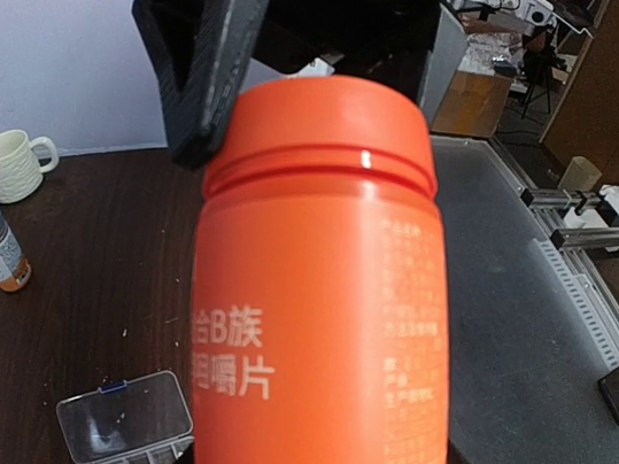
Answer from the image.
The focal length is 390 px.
- For this image, determine the depth of the point at (434, 287). Use centimetres.
- ~6.3 cm
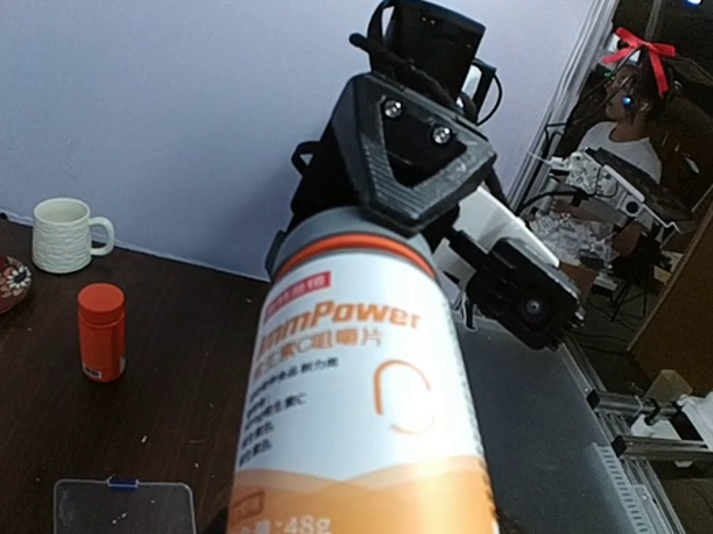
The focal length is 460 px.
- For this image, determine the depth of the point at (608, 87). Use centimetres.
- ~53.5 cm
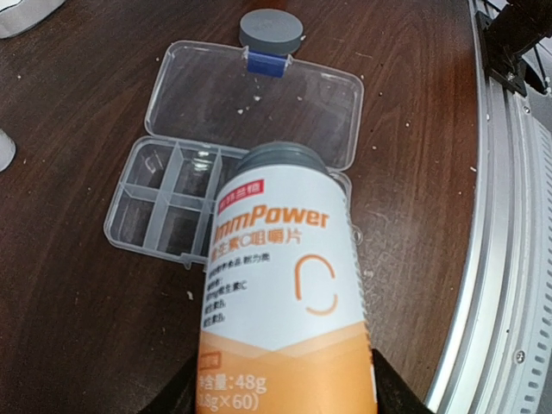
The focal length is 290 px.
- For this image, determine the depth of the point at (480, 15). Use centimetres.
- ~31.6 cm
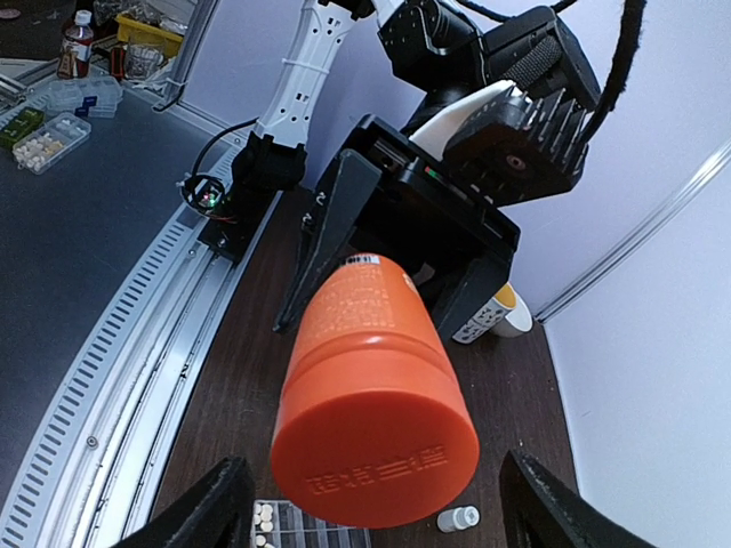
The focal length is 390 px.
- For this image, determine the depth of the point at (503, 224). Use centimetres.
- ~18.5 cm
